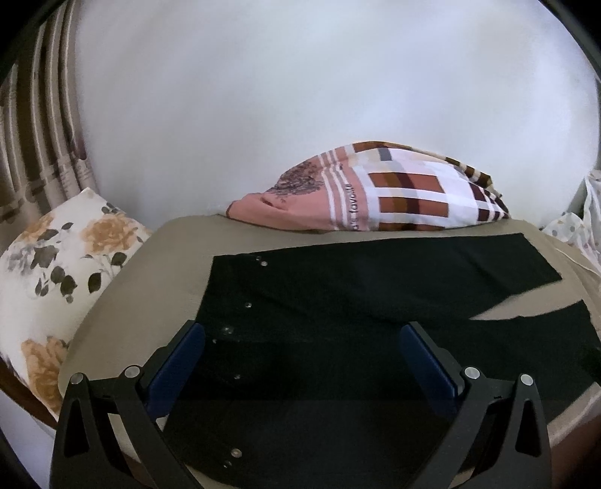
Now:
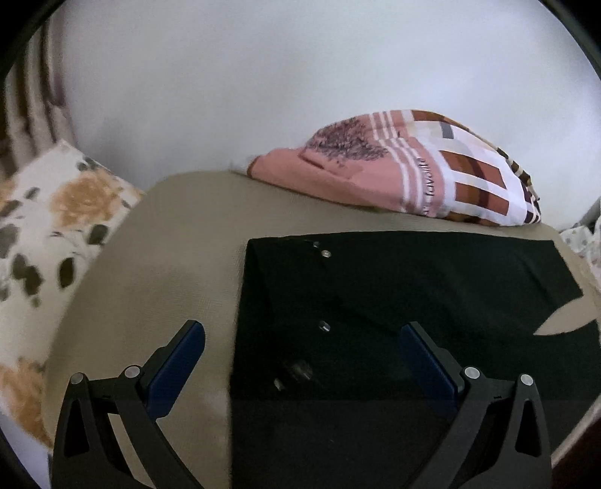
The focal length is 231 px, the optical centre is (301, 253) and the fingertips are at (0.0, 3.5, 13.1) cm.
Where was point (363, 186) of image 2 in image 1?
[297, 214]
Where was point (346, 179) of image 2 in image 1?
[285, 210]
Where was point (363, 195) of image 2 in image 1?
[299, 221]
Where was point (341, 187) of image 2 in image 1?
[283, 217]
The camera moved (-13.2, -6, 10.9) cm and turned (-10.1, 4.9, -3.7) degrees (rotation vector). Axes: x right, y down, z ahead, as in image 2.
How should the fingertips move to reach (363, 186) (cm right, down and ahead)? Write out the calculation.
Match in image 1: (297, 214)
Lens distortion: small
Corrected for the turn = (297, 214) rotated by (10.1, -4.9, 3.7) degrees = (280, 169)
Disparity in x = 280 - 363 = -83 px
Pixels from centre = 280 - 301 = -21 px
Depth = (focal length * move right - pixels from centre * move ahead) / disparity = (231 * (-13.2) - (-21) * 10.9) / (-83) = (-3049.2 - (-228.9)) / (-83) = -2820.3 / (-83) = 34.0 cm
Right of the camera: about 9.7 cm
Down from the camera: about -10.6 cm
Offset = (right, down, depth) - fingertips = (9.7, -10.6, 34.0) - (0.0, 3.5, 13.1) = (9.7, -14.1, 20.9) cm
Between the fingers? no
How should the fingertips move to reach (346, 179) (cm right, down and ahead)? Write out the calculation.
Match in image 1: (285, 210)
Lens distortion: small
Corrected for the turn = (285, 210) rotated by (10.1, -4.9, 3.7) degrees = (268, 164)
Disparity in x = 268 - 346 = -78 px
Pixels from centre = 268 - 301 = -33 px
Depth = (focal length * move right - pixels from centre * move ahead) / disparity = (231 * (-13.2) - (-33) * 10.9) / (-78) = (-3049.2 - (-359.7)) / (-78) = -2689.5 / (-78) = 34.5 cm
Right of the camera: about 7.1 cm
Down from the camera: about -11.7 cm
Offset = (right, down, depth) - fingertips = (7.1, -11.7, 34.5) - (0.0, 3.5, 13.1) = (7.1, -15.2, 21.4) cm
Between the fingers? no
